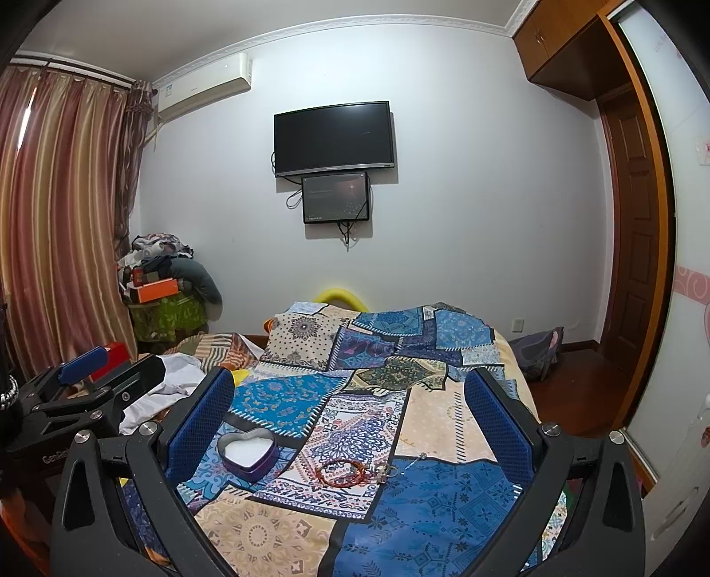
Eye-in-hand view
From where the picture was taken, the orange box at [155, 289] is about 5 ft away.
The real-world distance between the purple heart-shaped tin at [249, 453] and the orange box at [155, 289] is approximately 5 ft.
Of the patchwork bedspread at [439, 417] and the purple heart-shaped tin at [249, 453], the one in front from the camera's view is the purple heart-shaped tin.
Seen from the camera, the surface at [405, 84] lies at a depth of 4 ft.
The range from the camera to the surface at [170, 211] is 6 ft.
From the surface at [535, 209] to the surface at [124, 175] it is 10 ft.
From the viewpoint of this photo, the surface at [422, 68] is 4 ft away.
